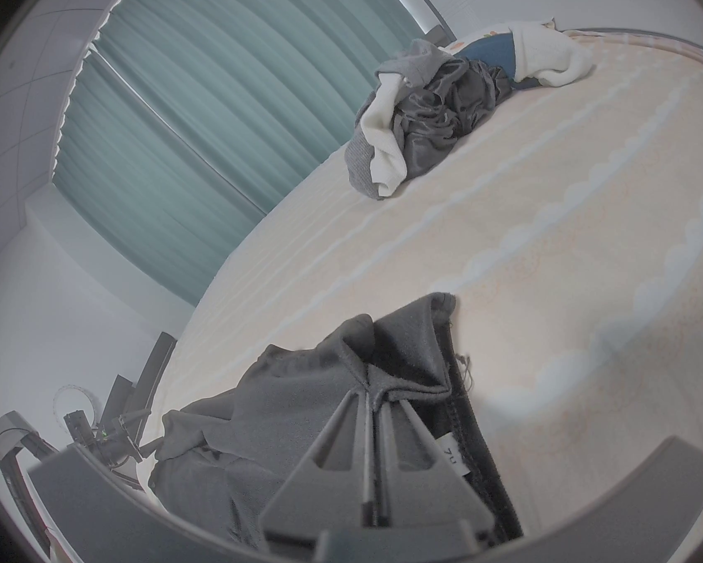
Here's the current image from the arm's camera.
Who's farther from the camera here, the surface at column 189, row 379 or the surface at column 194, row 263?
It's the surface at column 194, row 263.
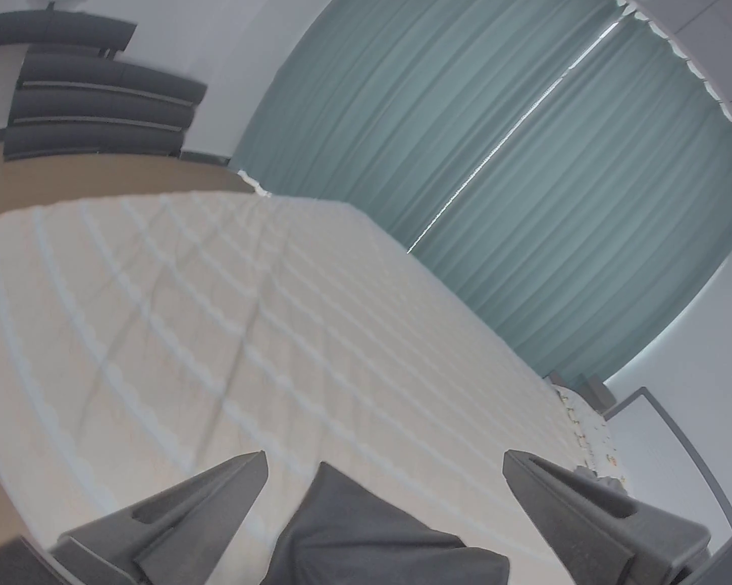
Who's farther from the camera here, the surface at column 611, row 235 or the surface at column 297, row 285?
It's the surface at column 611, row 235.
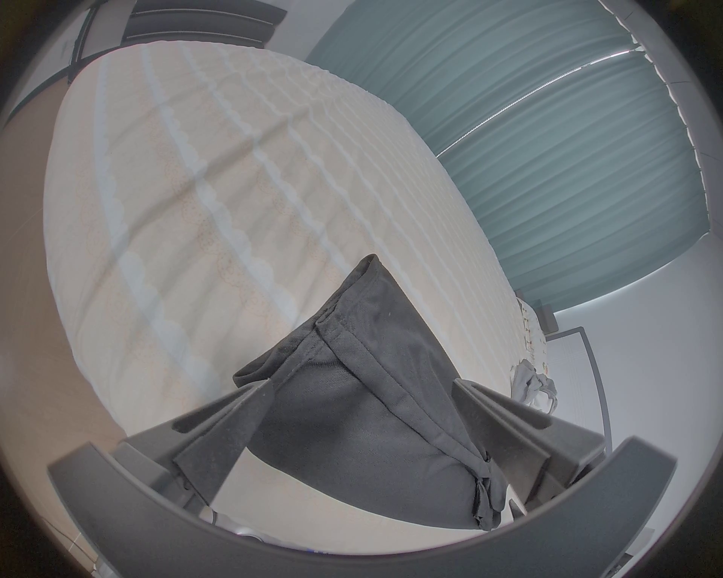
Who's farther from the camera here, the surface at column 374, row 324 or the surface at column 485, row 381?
It's the surface at column 485, row 381.
